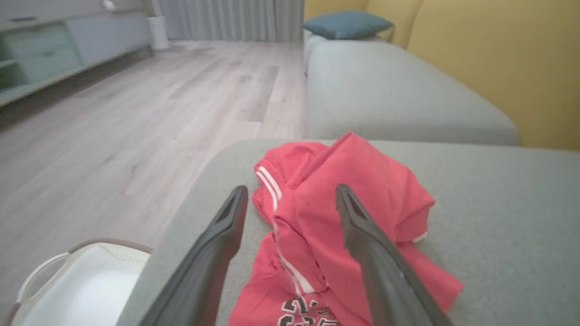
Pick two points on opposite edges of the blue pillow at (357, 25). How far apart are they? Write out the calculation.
Real size ≈ 63.2 cm
Edges: (302, 25), (392, 25)
Size in the image = 392 − 302 = 90 px
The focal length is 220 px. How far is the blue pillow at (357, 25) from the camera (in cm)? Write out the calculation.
Depth = focal length × real size ÷ size in the image = 220 × 63.2 ÷ 90 = 154.5 cm
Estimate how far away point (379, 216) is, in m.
0.167
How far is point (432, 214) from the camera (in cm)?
28.2
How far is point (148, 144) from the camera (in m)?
1.107
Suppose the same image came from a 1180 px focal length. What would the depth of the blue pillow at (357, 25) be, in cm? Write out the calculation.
Depth = focal length × real size ÷ size in the image = 1180 × 63.2 ÷ 90 = 828.6 cm
